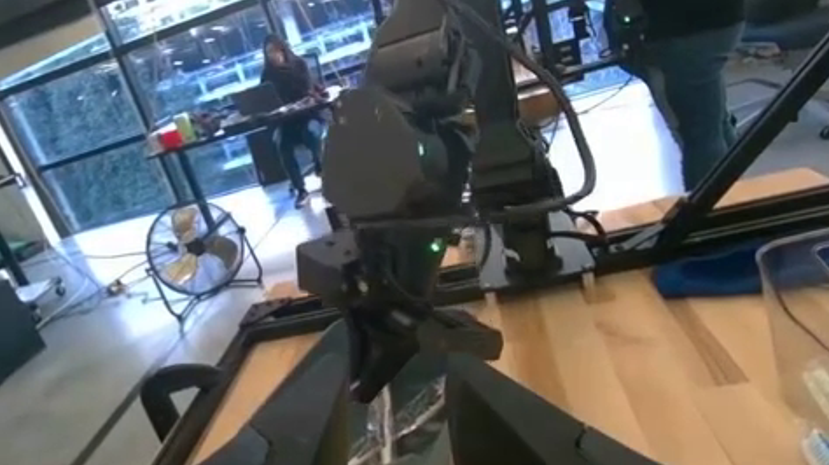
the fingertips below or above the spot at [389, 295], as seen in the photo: below
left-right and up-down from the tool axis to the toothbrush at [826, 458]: 272 mm right, 160 mm down
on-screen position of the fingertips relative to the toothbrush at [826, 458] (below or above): above
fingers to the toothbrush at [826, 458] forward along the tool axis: 182 mm
